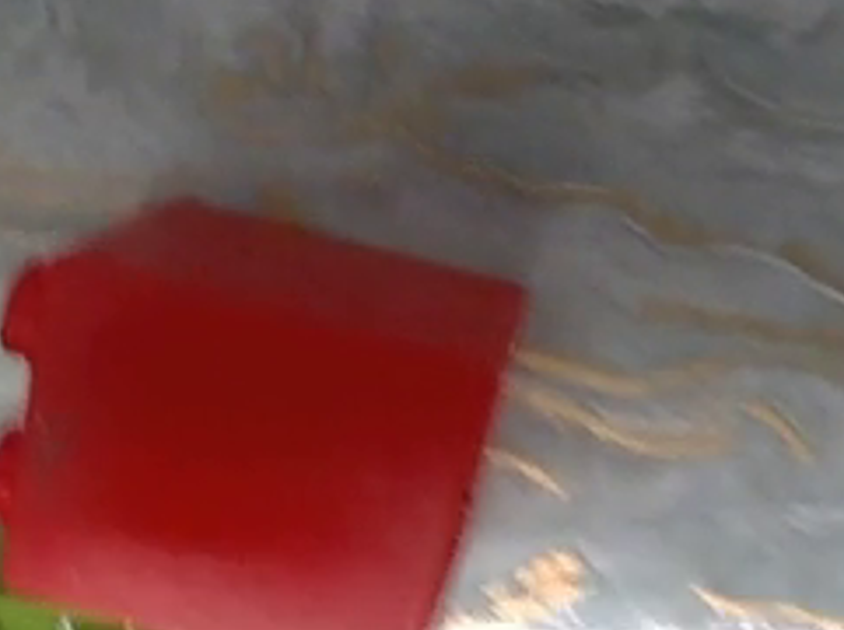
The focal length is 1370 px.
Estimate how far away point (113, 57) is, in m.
0.140
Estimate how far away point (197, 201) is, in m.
0.141
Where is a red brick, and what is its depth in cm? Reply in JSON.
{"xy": [260, 435], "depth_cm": 11.2}
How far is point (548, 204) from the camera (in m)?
0.135
